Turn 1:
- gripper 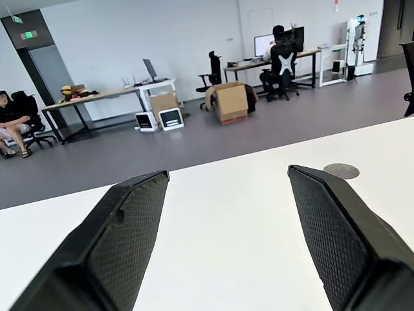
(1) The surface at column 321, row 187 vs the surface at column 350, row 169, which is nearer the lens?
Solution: The surface at column 321, row 187 is closer to the camera.
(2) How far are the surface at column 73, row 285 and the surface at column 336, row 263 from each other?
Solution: The distance is about 76 mm.
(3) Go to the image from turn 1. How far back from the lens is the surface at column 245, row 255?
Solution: Estimated at 257 mm.
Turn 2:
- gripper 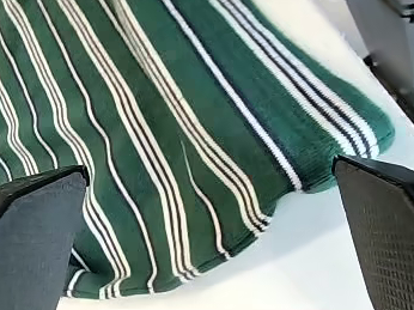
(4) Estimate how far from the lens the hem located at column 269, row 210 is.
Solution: 137 mm from the camera.
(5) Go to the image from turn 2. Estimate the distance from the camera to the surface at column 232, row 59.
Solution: About 154 mm.
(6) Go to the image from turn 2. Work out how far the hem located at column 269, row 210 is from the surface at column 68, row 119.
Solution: About 132 mm, straight-line.
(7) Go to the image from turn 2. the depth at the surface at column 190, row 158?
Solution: Estimated at 161 mm.
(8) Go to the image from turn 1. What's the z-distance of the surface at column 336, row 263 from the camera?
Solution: About 63 mm from the camera.
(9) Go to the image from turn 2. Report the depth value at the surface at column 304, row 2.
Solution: I'd estimate 151 mm.
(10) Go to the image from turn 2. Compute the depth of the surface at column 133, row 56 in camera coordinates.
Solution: 183 mm or so.
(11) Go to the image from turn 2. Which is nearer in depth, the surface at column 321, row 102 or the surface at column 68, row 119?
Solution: The closer one is the surface at column 321, row 102.
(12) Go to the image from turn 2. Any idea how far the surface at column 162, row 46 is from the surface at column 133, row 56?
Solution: I get 19 mm.
